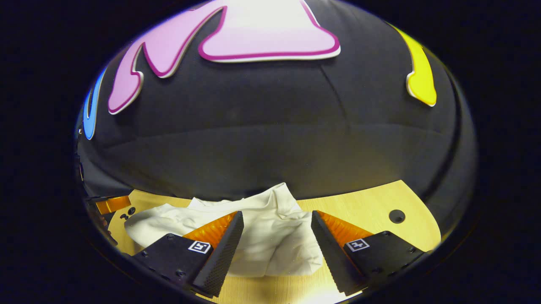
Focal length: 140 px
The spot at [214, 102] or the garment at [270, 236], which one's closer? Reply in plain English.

The closer one is the spot at [214, 102].

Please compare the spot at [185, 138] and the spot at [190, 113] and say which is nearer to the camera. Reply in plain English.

The nearer one is the spot at [190, 113].

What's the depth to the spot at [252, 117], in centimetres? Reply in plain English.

The depth is 18.4 centimeters.

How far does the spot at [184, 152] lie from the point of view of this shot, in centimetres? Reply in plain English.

Maybe 21.9 centimeters.

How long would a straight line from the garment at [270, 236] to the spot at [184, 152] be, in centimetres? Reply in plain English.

25.5 centimeters

